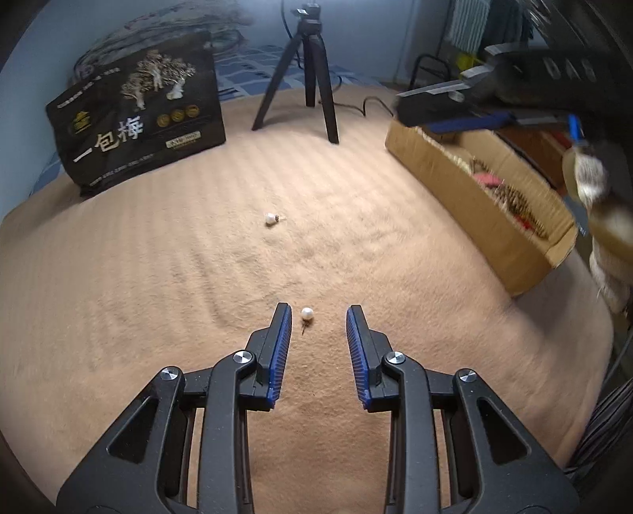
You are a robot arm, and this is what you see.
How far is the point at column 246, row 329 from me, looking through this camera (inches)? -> Its depth is about 6 in.
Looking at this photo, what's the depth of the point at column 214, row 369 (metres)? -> 0.07 m.
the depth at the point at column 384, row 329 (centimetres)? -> It's about 16 cm away.
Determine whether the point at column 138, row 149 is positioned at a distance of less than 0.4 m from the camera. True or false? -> True
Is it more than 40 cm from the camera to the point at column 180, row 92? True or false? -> False
